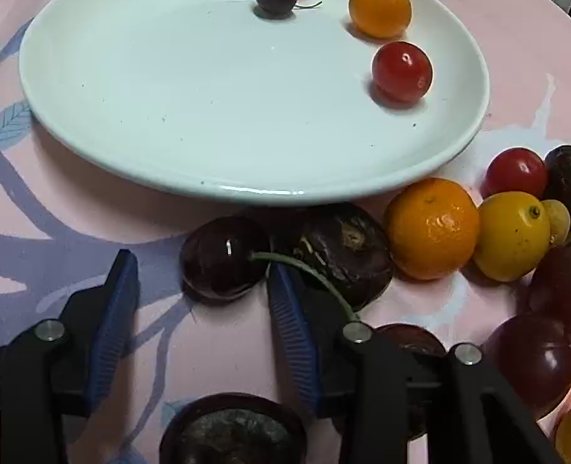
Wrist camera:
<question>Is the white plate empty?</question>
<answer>No, there are a few small round fruits on it.</answer>
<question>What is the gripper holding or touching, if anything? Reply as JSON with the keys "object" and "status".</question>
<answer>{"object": "dark cherry with a green stem", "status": "between the fingers, but not clearly gripped"}</answer>
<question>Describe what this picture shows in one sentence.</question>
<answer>A black two-fingered gripper is positioned around a dark cherry with a green stem on a pink patterned cloth, with a white plate and various small round fruits nearby.</answer>
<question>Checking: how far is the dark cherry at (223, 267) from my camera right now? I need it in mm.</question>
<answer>117</answer>
